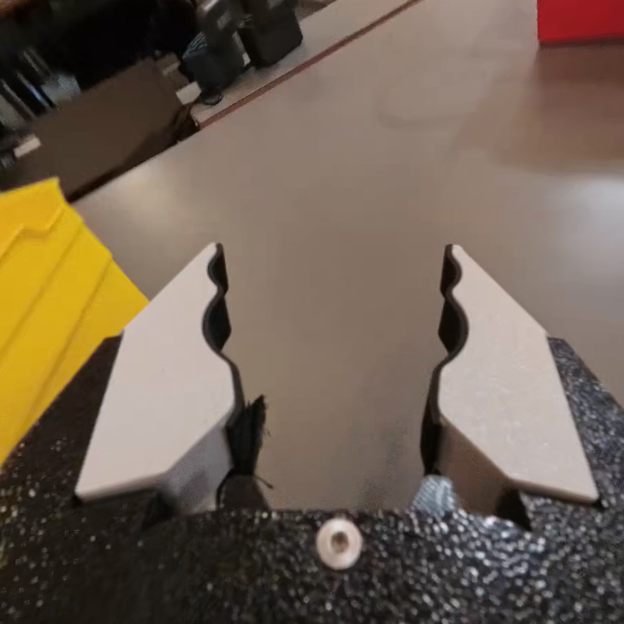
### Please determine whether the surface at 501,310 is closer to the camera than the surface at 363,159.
Yes

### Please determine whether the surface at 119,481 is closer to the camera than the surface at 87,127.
Yes

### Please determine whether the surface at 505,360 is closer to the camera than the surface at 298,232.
Yes

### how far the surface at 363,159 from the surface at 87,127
The straight-line distance between the surface at 363,159 and the surface at 87,127 is 0.402 meters.

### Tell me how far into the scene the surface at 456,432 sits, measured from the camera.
By my estimate, the surface at 456,432 is 0.068 meters from the camera.

